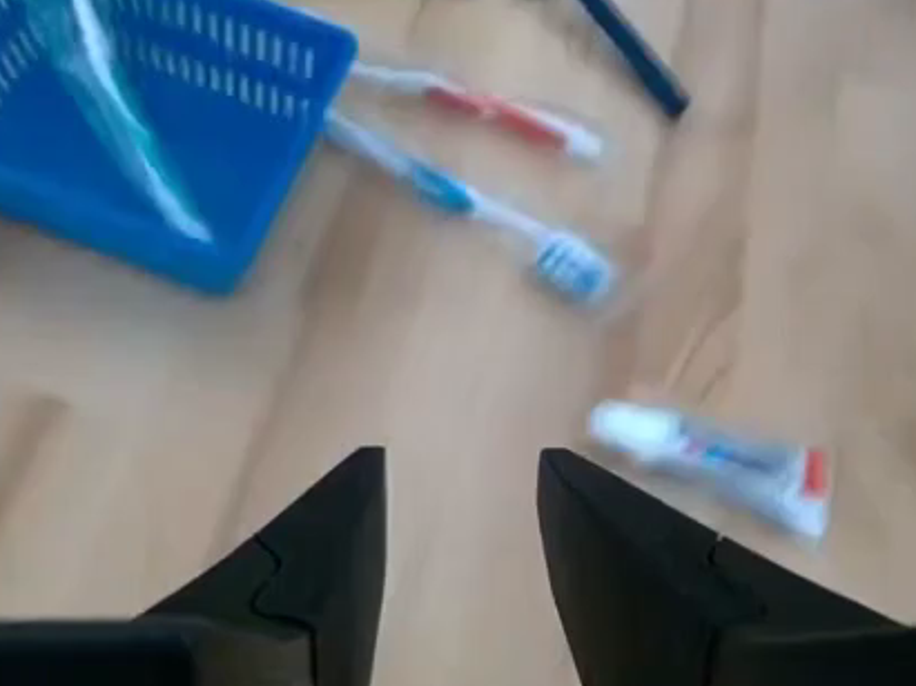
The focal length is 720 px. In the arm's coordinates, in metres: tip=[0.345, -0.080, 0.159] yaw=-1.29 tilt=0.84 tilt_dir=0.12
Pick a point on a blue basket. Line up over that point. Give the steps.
Blue basket: pixel (16, 141)
Going straight down, the gripper lands at: (350, 624)
Offset right in the picture: about -0.149 m
Offset up in the picture: about 0.187 m
Picture right, in the arm's axes = (cos(yaw), sin(yaw)) = (cos(-1.29), sin(-1.29)) = (0.277, -0.961)
Picture up, in the arm's axes = (-sin(yaw), cos(yaw)) = (0.961, 0.277)
Move = offset right * picture right + offset up * picture up = -0.149 * (0.277, -0.961) + 0.187 * (0.961, 0.277) = (0.138, 0.195) m
New position = tip + move = (0.345, -0.080) + (0.138, 0.195) = (0.483, 0.115) m
Length of the move = sqrt(0.138^2 + 0.195^2) = 0.239 m
Already lined up (within 0.02 m)? 0.239 >= 0.02, so no
